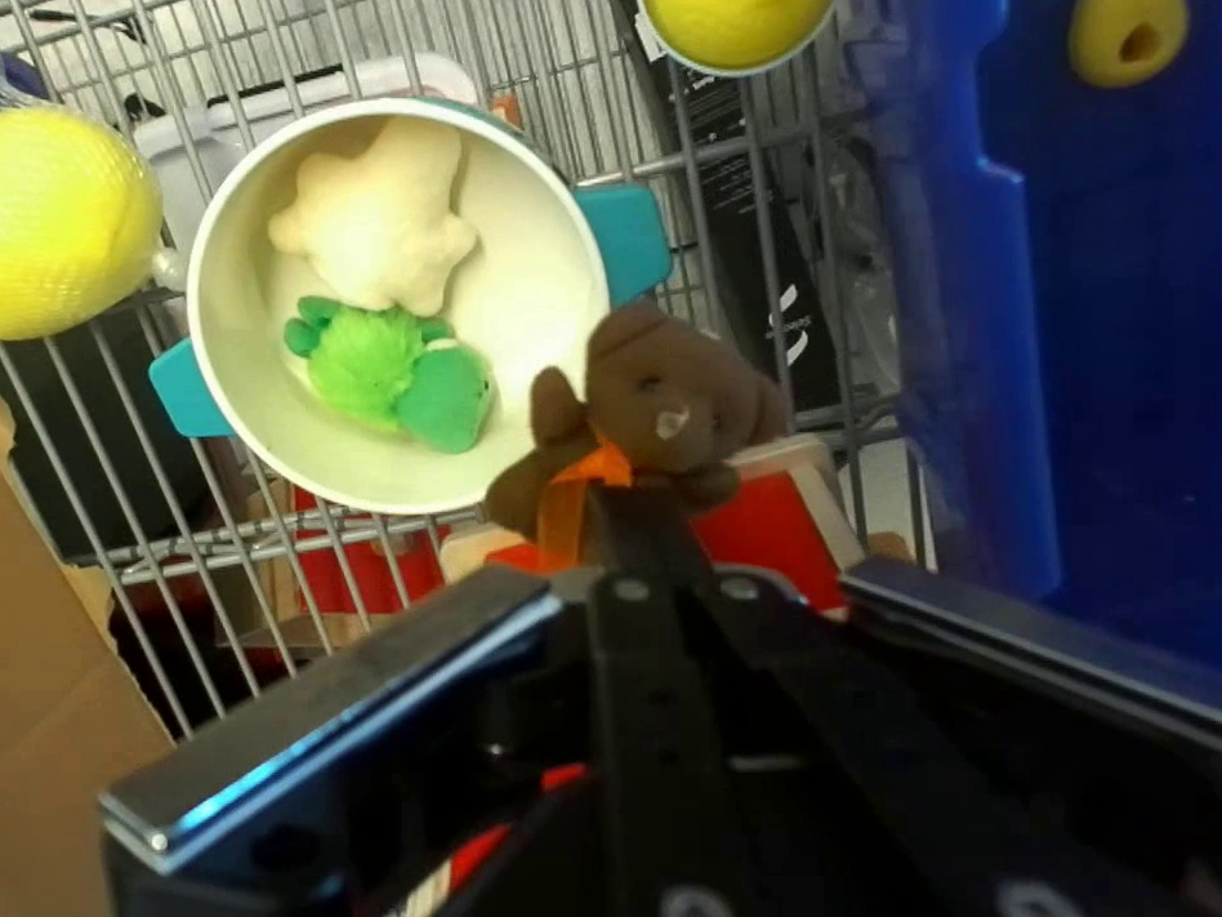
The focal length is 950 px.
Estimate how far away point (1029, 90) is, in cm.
27.7
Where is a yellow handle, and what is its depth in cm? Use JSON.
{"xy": [1128, 29], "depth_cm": 25.6}
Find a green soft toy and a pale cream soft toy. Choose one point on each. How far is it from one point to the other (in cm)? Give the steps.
Green soft toy: at (396, 373), depth ≈ 30.8 cm
Pale cream soft toy: at (378, 235), depth ≈ 29.5 cm
Difference in the image plane ≈ 4.2 cm
Depth difference = 30.8 - 29.5 = 1.3 cm
Straight-line distance = sqrt(difference in the image plane^2 + depth difference^2) = sqrt(4.2^2 + 1.3^2) = 4.4 cm
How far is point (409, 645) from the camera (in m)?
0.114
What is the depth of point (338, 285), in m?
0.298
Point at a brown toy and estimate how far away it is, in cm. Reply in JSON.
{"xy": [682, 405], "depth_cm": 17.1}
